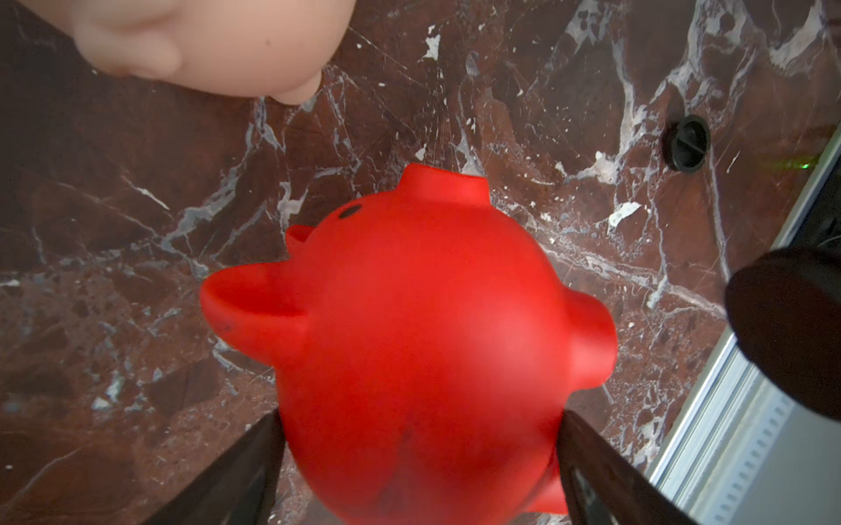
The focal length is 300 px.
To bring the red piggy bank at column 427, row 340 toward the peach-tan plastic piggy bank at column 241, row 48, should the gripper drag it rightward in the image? no
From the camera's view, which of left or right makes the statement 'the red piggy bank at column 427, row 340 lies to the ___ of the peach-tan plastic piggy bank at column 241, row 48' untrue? left
